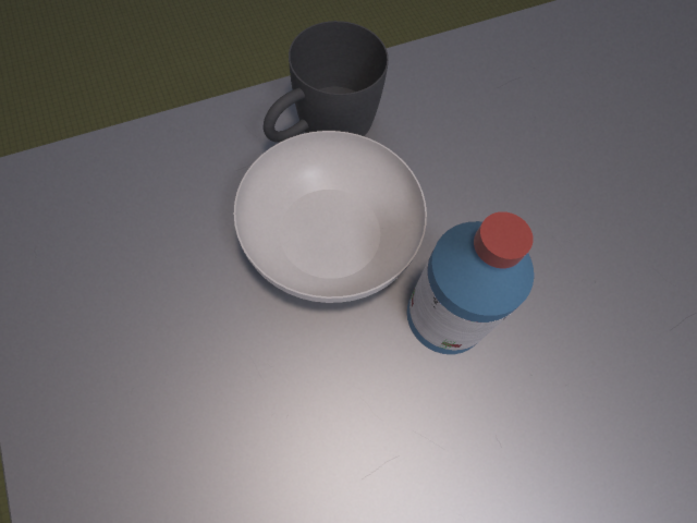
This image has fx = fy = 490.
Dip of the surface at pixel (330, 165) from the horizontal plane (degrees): 40 degrees
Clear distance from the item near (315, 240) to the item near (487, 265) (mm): 12mm
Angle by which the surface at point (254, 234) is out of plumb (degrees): 46 degrees
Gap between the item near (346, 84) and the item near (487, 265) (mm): 150mm
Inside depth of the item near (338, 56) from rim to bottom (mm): 72mm
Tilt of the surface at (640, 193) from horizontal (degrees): 0 degrees
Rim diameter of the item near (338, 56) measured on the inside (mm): 83mm
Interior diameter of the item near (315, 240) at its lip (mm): 151mm
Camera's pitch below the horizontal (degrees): 65 degrees
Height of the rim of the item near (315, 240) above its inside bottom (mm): 41mm
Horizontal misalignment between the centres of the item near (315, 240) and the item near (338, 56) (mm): 133mm
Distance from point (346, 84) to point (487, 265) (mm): 290mm
